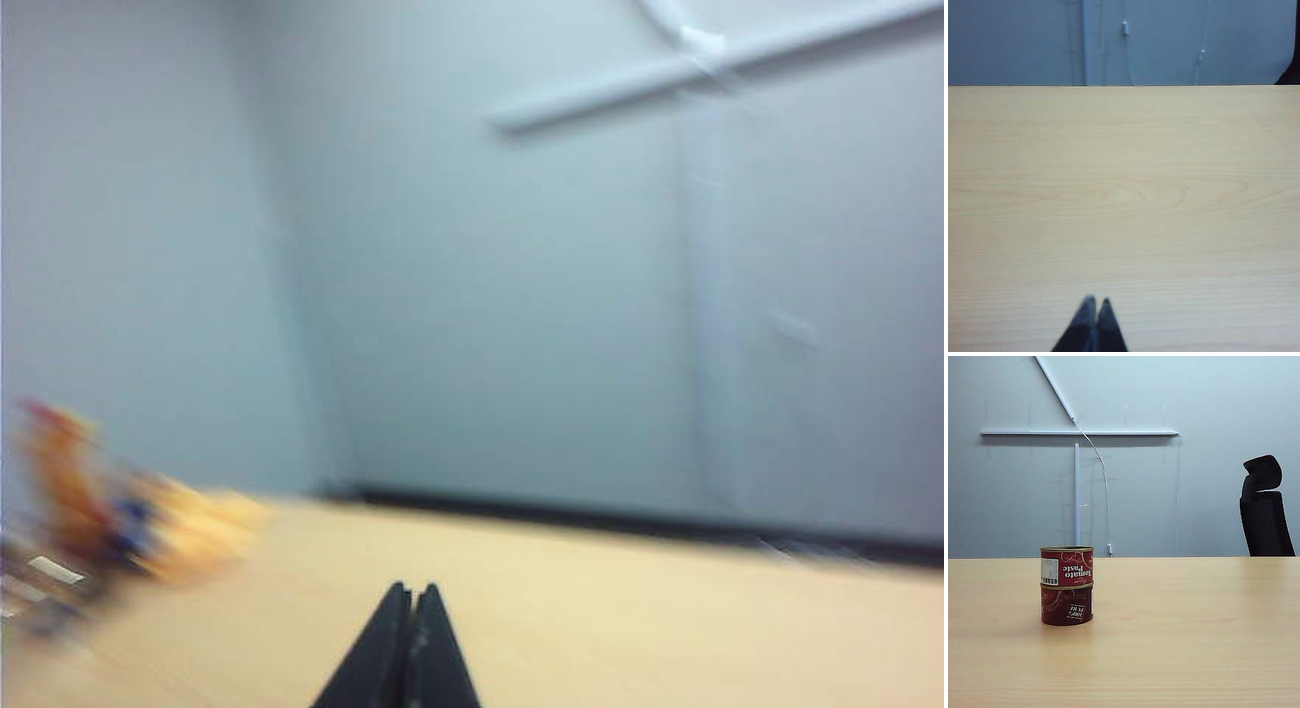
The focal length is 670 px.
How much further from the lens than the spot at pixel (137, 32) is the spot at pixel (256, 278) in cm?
About 36 centimetres further away.

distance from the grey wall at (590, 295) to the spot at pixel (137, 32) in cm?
They're about 114 centimetres apart.

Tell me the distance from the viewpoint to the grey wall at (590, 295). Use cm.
That's 151 centimetres.

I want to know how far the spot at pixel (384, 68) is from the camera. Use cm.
That's 157 centimetres.

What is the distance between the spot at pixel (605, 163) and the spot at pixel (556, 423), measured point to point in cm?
Estimated: 64 centimetres.

